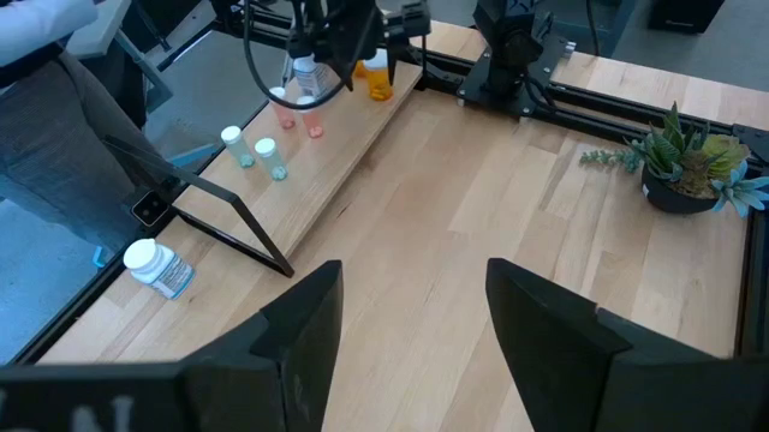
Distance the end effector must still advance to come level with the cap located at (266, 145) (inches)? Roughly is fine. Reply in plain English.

The cap located at (266, 145): 16 in.

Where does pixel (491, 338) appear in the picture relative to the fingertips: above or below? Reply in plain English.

In the picture, pixel (491, 338) is below the fingertips.

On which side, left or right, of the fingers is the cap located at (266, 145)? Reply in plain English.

Hmm, left.

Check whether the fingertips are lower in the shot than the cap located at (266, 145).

Yes.

